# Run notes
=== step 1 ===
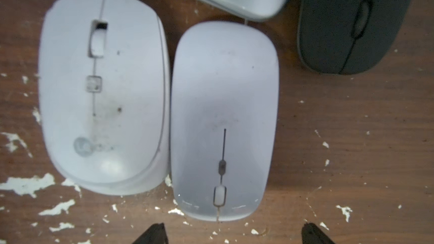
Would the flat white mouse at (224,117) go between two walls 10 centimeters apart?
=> Yes.
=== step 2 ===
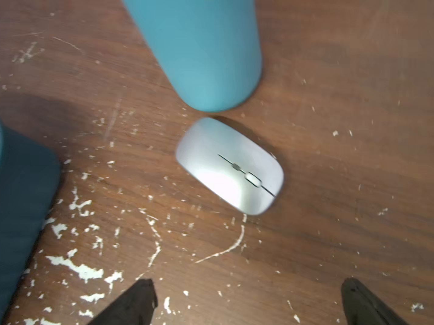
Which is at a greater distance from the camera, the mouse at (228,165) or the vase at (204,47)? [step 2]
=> mouse
